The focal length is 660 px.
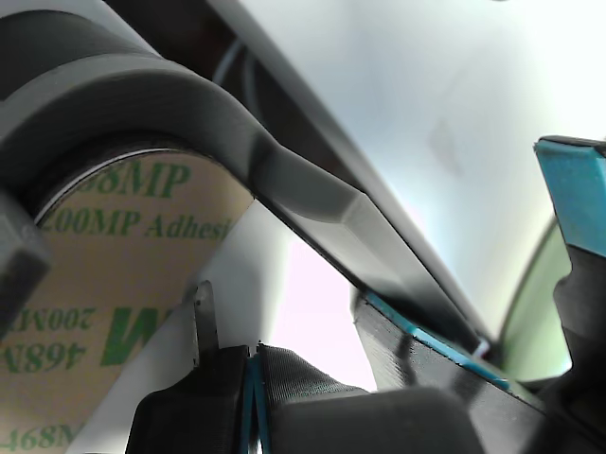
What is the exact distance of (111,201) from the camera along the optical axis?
0.287 feet

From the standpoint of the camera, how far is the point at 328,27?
0.244m

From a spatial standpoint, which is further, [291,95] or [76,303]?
[291,95]

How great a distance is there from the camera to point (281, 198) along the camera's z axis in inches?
4.37

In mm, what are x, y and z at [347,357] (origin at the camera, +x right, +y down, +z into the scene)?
(8, 28, 157)

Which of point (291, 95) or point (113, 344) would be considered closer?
point (113, 344)

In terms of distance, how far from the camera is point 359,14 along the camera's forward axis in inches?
9.86

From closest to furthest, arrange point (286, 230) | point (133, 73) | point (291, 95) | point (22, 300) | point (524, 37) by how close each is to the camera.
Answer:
point (22, 300) < point (133, 73) < point (286, 230) < point (291, 95) < point (524, 37)

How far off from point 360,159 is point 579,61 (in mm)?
206

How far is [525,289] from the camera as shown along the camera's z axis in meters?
0.510

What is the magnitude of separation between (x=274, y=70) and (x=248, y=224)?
5.66 inches

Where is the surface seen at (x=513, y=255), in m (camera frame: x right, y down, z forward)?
(0.148, 0.010, 0.463)

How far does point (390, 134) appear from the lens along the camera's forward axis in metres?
0.301

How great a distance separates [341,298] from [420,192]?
208 mm

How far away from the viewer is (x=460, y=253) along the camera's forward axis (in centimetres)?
40.3

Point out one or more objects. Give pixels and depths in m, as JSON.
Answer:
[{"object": "grey fixture", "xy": [238, 131], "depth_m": 0.107}]

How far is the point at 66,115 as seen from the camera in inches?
3.30
